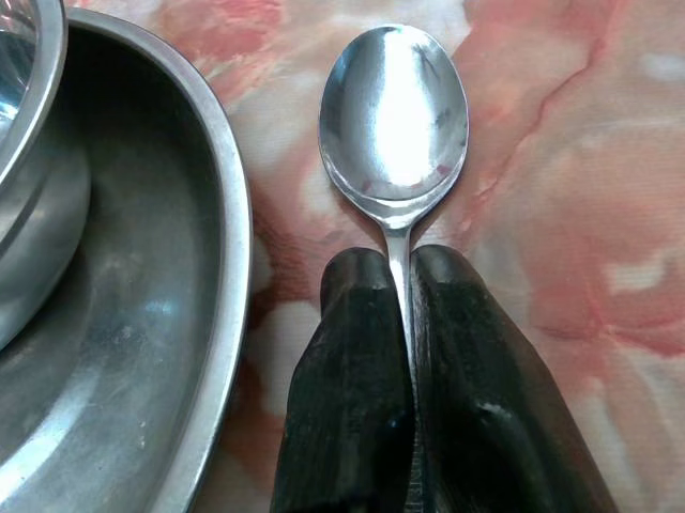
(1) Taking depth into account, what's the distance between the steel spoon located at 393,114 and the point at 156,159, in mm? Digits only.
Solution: 69
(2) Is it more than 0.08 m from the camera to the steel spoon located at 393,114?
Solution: yes
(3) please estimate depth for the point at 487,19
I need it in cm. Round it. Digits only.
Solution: 14
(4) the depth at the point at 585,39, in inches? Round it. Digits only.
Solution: 5
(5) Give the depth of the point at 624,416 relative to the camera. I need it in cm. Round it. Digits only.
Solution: 9
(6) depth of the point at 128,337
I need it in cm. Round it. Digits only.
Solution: 11
